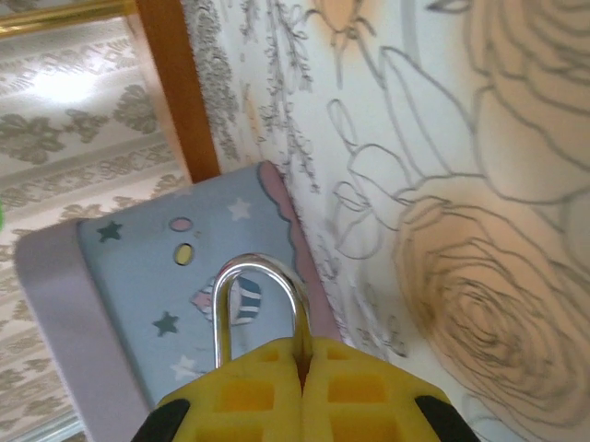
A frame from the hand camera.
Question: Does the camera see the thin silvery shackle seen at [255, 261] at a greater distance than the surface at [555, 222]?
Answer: yes

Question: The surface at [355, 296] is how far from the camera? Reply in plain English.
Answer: The z-distance from the camera to the surface at [355, 296] is 0.093 metres.

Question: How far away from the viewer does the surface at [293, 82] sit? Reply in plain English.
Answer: The depth of the surface at [293, 82] is 0.079 metres.

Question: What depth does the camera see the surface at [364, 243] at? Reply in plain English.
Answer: The camera is separated from the surface at [364, 243] by 0.077 metres.

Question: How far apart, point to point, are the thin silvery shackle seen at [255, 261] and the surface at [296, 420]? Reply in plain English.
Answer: As the crow flies, the thin silvery shackle seen at [255, 261] to the surface at [296, 420] is 0.036 metres.

